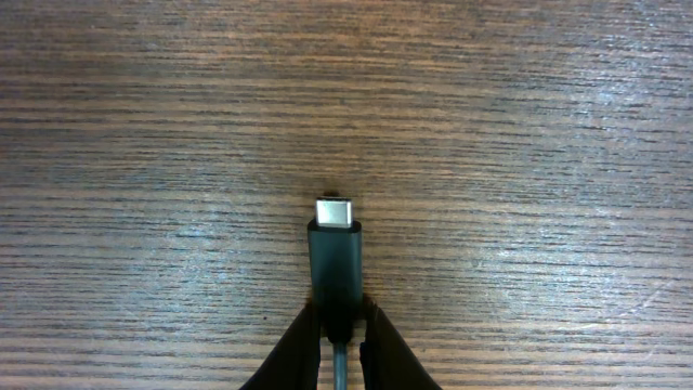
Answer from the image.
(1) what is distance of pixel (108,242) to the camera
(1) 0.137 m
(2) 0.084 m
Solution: (2) 0.084 m
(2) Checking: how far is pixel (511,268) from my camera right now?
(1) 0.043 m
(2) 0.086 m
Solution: (2) 0.086 m
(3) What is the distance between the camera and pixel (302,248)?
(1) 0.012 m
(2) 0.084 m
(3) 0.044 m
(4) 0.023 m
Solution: (2) 0.084 m
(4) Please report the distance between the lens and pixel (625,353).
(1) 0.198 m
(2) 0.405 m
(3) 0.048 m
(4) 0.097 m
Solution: (4) 0.097 m
